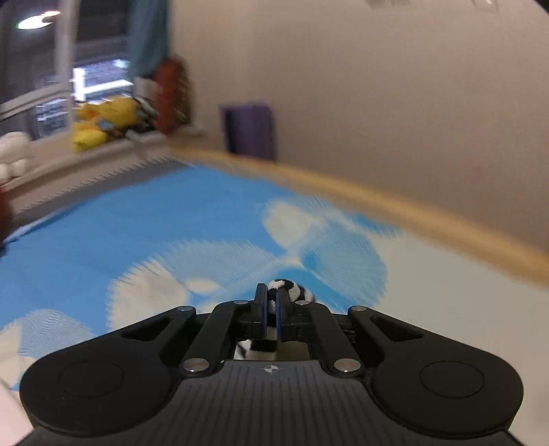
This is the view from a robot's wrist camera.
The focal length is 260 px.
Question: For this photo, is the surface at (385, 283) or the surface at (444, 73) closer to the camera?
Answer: The surface at (385, 283)

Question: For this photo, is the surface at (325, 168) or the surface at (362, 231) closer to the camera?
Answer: The surface at (362, 231)

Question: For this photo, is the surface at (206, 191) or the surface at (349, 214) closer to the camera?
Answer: The surface at (349, 214)

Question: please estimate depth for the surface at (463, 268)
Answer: 316 millimeters

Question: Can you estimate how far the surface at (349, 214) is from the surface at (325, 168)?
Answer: 566 millimeters

